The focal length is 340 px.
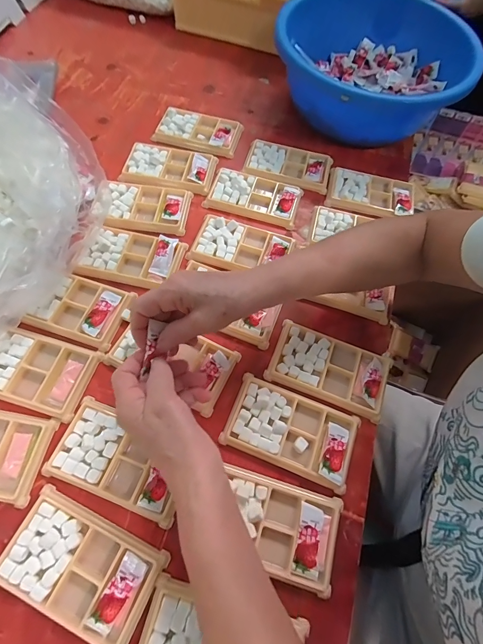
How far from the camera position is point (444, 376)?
82.4 cm

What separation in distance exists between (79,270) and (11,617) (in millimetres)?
347

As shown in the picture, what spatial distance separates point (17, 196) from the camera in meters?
0.42

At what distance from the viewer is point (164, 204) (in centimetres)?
49.1

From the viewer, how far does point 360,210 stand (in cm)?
49.9

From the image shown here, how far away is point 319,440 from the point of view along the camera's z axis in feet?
1.21

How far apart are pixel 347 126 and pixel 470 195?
0.49 m

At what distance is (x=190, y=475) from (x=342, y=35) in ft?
2.52

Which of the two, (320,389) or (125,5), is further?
(125,5)

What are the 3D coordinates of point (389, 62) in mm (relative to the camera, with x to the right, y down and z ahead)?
(277, -484, 591)

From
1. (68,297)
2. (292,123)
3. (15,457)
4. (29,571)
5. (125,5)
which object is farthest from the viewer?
(125,5)

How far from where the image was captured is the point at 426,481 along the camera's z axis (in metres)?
0.36

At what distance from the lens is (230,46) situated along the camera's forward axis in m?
0.66

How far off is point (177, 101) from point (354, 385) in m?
0.56

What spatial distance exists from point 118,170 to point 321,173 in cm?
32.7

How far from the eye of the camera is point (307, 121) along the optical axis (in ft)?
1.87

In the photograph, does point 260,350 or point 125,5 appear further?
point 125,5

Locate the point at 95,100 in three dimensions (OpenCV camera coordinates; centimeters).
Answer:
(-25.3, -38.8, 57.6)

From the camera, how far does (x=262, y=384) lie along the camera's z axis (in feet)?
1.26

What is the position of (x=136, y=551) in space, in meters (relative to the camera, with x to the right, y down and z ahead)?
(-0.094, 0.207, 0.320)

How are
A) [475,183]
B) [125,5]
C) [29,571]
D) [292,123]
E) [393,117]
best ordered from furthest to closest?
1. [475,183]
2. [125,5]
3. [292,123]
4. [393,117]
5. [29,571]

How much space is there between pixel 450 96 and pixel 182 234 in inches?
16.53

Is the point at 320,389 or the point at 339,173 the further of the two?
the point at 339,173
